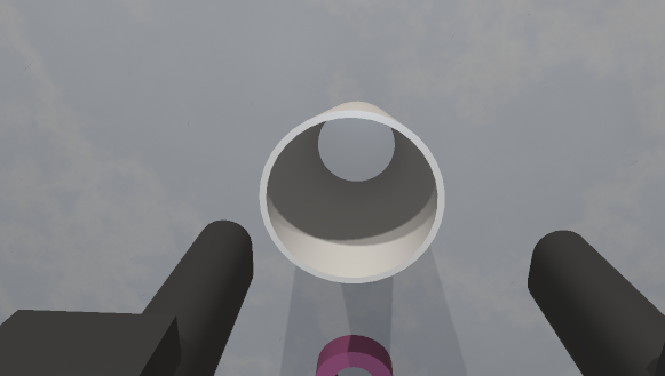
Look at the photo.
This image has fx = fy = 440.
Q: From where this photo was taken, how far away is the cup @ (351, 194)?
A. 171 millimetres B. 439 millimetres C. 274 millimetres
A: C
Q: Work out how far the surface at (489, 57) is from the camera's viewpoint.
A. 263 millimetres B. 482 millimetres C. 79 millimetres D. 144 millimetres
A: A
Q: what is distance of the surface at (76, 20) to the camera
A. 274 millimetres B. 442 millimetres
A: A
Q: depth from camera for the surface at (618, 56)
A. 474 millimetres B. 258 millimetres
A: B
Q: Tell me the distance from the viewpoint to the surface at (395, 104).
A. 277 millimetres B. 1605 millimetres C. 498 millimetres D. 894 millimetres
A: A
